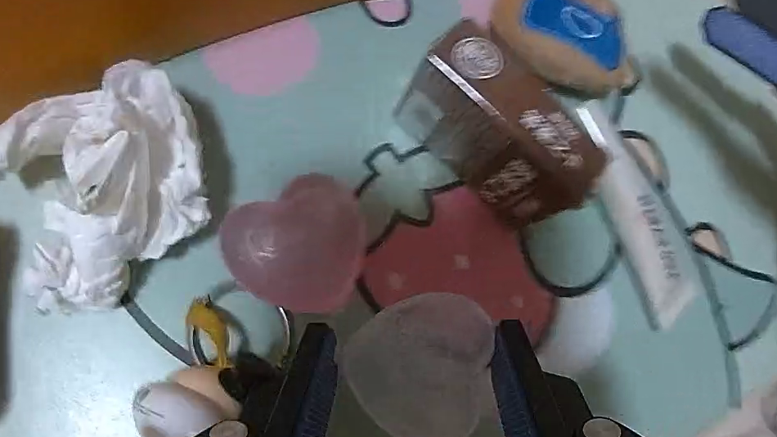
Suppose the robot spins its wrist half a turn around the camera's viewing axis. Would the tissue at [125, 140] then appear left or right of the pink heart at [293, 250]?
Options: right | left
=> right
Sweeping a sheet leftward across the whole view, which ends up covered first: the pink heart at [293, 250] or the tissue at [125, 140]?
Options: the pink heart | the tissue
=> the pink heart
